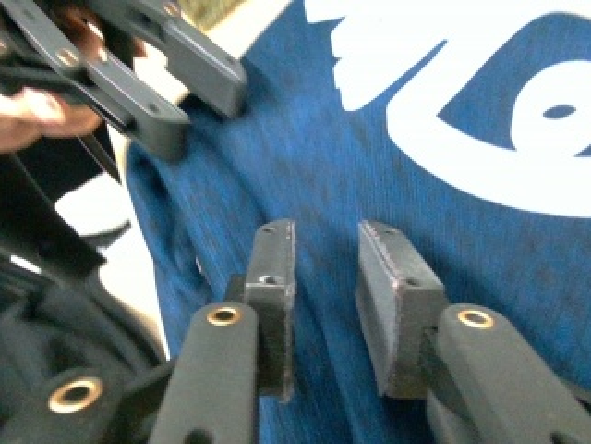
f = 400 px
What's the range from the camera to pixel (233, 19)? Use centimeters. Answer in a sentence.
The depth of pixel (233, 19) is 29.3 cm.
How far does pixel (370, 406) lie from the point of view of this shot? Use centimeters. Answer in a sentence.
The distance between the lens and pixel (370, 406) is 9.1 cm.
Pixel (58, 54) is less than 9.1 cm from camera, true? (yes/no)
No.
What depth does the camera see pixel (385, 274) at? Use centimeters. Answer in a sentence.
The range from the camera to pixel (385, 274) is 8.0 cm.
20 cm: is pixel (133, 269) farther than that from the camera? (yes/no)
Yes.
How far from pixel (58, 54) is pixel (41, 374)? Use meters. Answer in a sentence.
The real-world distance between pixel (41, 374) and pixel (58, 54) is approximately 0.215 m.
